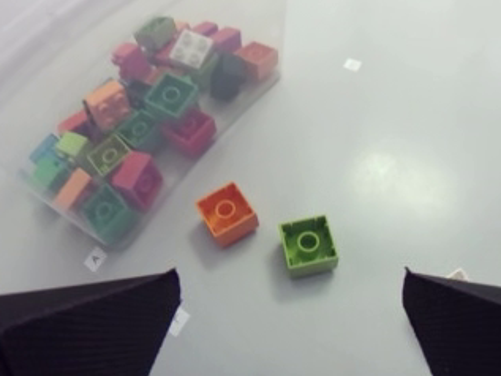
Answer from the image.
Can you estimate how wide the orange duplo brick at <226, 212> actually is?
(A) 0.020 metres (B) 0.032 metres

B

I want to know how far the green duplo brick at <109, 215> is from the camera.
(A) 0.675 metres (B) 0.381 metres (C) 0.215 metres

C

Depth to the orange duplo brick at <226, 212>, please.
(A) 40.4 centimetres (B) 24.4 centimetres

B

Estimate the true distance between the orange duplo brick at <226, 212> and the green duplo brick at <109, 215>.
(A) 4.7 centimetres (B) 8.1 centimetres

B

